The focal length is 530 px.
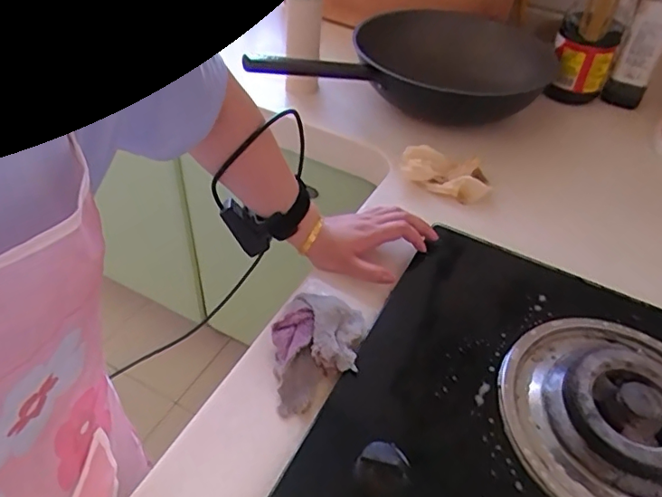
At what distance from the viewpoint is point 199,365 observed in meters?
1.549

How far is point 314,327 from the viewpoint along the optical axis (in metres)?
0.505

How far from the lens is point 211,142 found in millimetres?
536

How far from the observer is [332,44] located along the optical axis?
1167 millimetres

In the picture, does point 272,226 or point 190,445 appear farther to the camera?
point 272,226

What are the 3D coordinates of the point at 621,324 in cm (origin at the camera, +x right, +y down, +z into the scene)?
(31.4, 8.2, 57.1)

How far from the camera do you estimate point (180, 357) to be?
1.554 meters

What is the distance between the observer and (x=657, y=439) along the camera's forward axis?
0.466 metres

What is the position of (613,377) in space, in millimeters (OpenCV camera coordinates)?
(269, 123, 504)

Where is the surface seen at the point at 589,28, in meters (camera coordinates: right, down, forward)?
(0.407, -0.347, 0.829)

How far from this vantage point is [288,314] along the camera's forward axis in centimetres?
52.0

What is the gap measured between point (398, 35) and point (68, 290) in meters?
0.911

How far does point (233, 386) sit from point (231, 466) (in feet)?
0.241

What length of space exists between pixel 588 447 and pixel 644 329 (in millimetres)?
189

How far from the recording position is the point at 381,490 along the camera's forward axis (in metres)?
0.419

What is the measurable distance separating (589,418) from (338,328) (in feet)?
0.771

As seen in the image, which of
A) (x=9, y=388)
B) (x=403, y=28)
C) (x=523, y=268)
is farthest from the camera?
(x=403, y=28)

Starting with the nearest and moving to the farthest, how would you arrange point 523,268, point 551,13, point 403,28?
1. point 523,268
2. point 551,13
3. point 403,28

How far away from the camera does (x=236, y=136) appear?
52.5 centimetres

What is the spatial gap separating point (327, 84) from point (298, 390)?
585 millimetres

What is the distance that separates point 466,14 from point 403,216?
57.0 centimetres

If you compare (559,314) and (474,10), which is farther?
(474,10)

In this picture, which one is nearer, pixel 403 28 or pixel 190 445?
pixel 190 445
